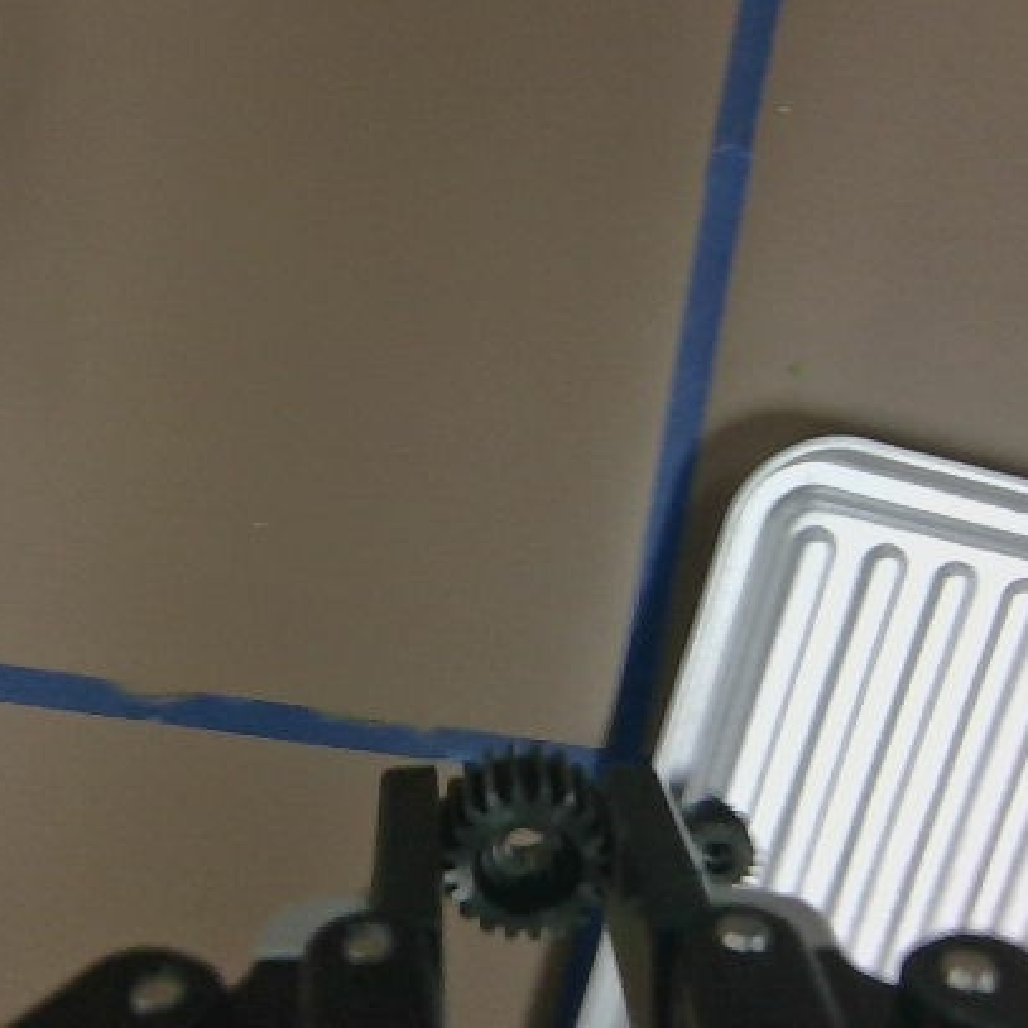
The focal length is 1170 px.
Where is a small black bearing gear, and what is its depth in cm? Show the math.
Pixel: (521, 819)
Endpoints: (525, 751), (525, 933)
Span in the image = 933 - 751 = 182 px
Real span ≈ 2.2 cm
Distance from the camera = focal length * real span / span in the image = 1170 * 2.2 / 182 = 14.1 cm
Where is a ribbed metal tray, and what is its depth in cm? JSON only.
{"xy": [961, 685], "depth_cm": 32.2}
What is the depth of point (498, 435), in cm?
29.9
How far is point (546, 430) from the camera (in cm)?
30.0
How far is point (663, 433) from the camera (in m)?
0.30
